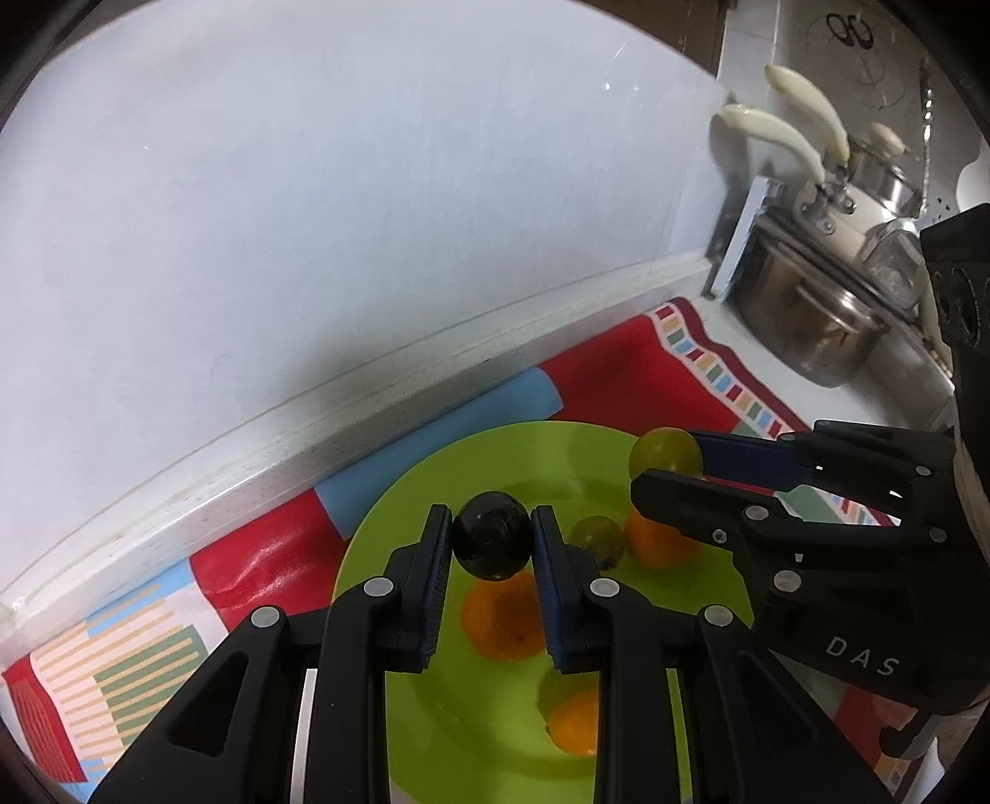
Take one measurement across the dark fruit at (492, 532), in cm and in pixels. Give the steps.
True span ≈ 2.8 cm
Endpoints: (492, 490), (492, 581)
Span in the image = 581 - 490 = 91 px
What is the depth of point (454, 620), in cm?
15.5
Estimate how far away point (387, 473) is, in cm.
19.1
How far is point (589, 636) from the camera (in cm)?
6.8
